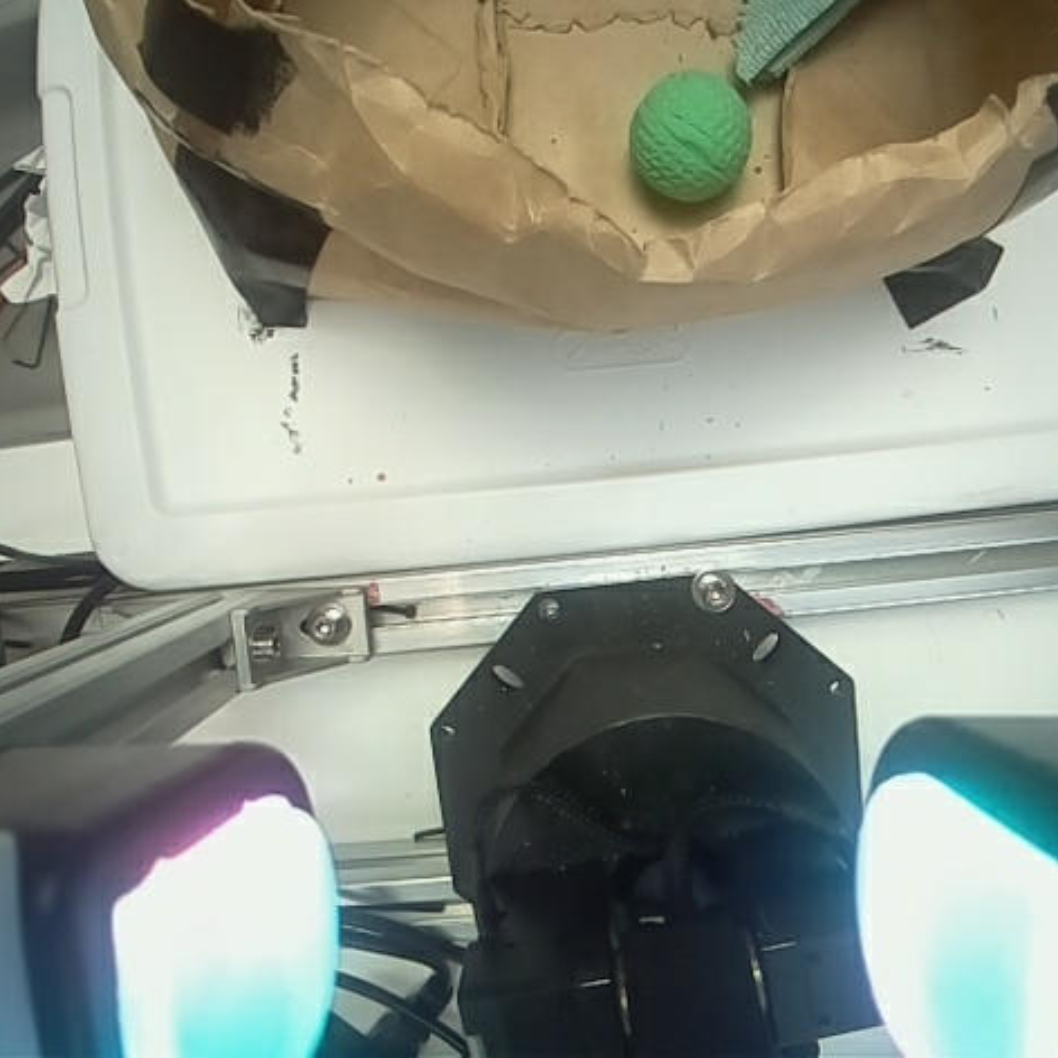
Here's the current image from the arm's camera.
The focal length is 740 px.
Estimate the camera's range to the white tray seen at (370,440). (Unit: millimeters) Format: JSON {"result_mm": 272}
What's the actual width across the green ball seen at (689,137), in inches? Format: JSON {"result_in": 1.6}
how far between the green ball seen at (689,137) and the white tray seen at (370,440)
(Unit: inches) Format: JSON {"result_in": 6.0}
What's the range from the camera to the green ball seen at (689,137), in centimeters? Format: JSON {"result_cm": 23.8}
